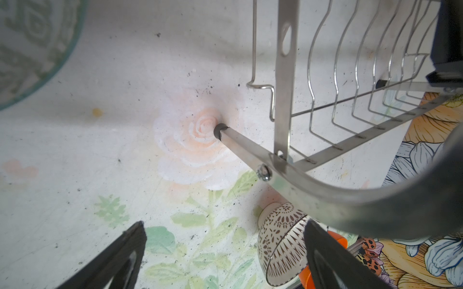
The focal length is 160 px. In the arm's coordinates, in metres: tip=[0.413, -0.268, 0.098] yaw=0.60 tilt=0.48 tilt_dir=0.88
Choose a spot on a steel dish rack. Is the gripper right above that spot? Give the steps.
Steel dish rack: pixel (285, 100)
Going straight down, the gripper lands at: (186, 166)
Error right in the image ≈ 0.035 m
Error up in the image ≈ 0.069 m
Image right, in the arm's axes = (cos(yaw), sin(yaw)) = (cos(0.60), sin(0.60)) = (0.825, 0.565)
Image up, in the arm's axes = (-sin(yaw), cos(yaw)) = (-0.565, 0.825)
Move = error right × image right + error up × image up = 0.035 × (0.825, 0.565) + 0.069 × (-0.565, 0.825) = (-0.010, 0.077) m
Goal = tip + move = (0.413, -0.268) + (-0.010, 0.077) = (0.403, -0.191) m
Length of the move = √((-0.010)² + 0.077²) = 0.078 m
Lined up (within 0.02 m)? 0.078 ≥ 0.02, so no
